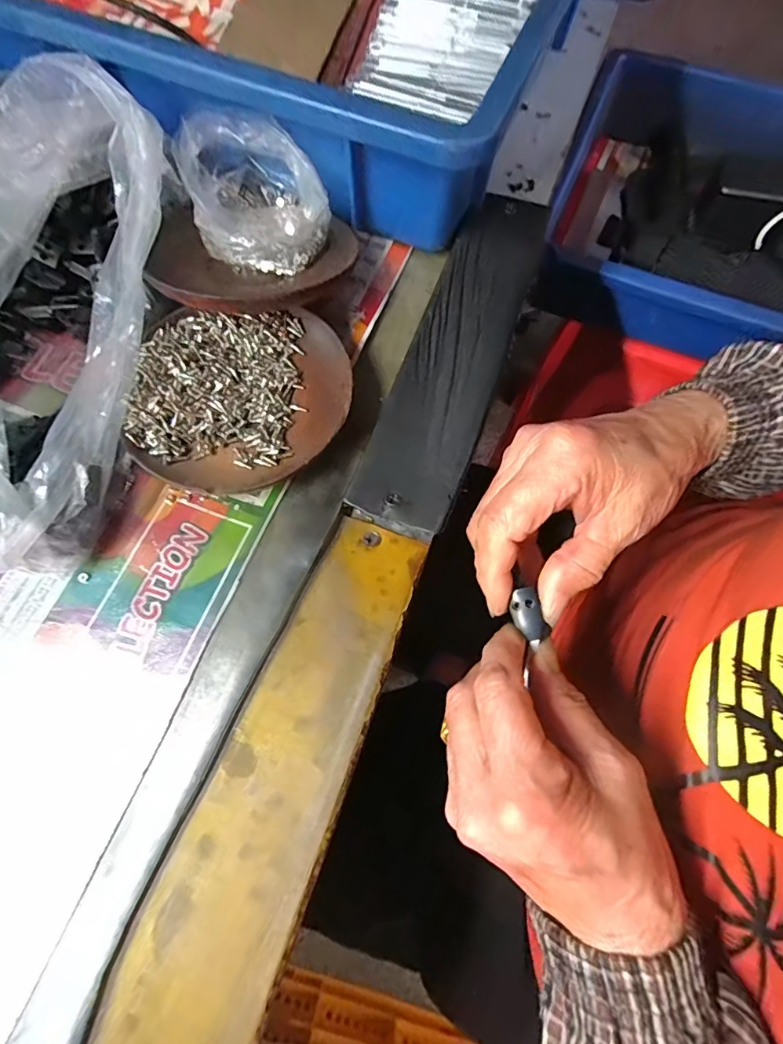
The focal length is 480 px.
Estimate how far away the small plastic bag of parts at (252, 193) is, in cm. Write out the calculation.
Endpoints: (251, 114), (252, 273)
Actual size ≈ 8.9 cm
Apparent size = √((252 − 251)² + (273 − 114)²) = 159 px
Distance = focal length × actual size ÷ apparent size = 480 × 8.9 ÷ 159 = 26.9 cm
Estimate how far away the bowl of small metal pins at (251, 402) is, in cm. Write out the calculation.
Endpoints: (129, 402), (350, 402)
Actual size ≈ 11.3 cm
Apparent size = 350 − 129 = 221 px
Distance = focal length × actual size ÷ apparent size = 480 × 11.3 ÷ 221 = 24.5 cm
